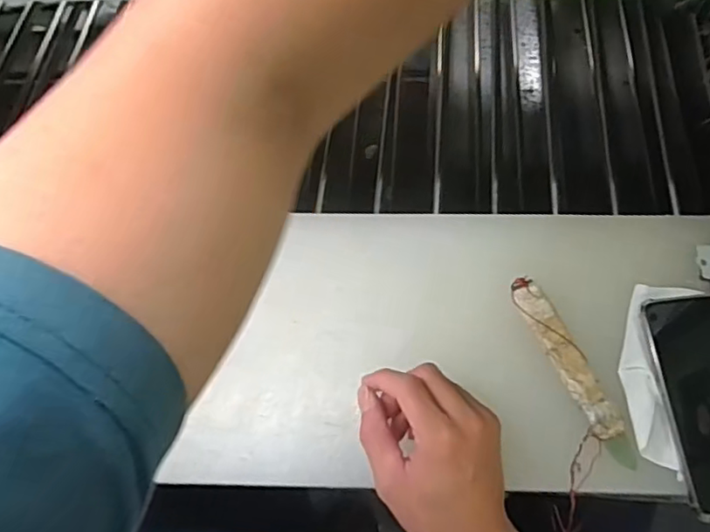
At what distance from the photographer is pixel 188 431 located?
1.766ft

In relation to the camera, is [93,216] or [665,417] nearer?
[93,216]

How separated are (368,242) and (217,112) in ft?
1.259

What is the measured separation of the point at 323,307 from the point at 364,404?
0.108 metres

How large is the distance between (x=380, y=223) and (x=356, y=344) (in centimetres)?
11.2

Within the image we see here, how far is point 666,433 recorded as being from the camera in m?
0.449

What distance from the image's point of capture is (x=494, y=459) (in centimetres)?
44.1

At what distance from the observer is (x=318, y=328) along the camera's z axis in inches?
21.13

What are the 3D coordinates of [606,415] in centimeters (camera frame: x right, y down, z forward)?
(20.1, 11.7, 45.7)

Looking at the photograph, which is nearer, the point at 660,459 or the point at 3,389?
the point at 3,389

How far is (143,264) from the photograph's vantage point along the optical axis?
0.160 meters

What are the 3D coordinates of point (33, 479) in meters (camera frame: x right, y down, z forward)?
(-0.070, 0.046, 0.150)

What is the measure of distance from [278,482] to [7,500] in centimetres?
37.4

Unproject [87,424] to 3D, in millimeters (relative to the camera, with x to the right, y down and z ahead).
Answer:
(-62, 37, 157)

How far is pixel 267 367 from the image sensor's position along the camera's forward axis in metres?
0.532

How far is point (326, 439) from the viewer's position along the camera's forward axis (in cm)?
50.9

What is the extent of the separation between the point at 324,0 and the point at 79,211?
0.091m

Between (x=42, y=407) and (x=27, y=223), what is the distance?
0.044 meters

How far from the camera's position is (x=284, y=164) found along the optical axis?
195 mm

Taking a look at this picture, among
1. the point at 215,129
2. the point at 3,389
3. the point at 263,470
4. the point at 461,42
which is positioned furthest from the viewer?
the point at 461,42

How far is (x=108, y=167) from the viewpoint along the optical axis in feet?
0.527

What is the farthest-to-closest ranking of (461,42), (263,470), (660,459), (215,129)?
(461,42), (263,470), (660,459), (215,129)

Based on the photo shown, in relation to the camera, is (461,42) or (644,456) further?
(461,42)
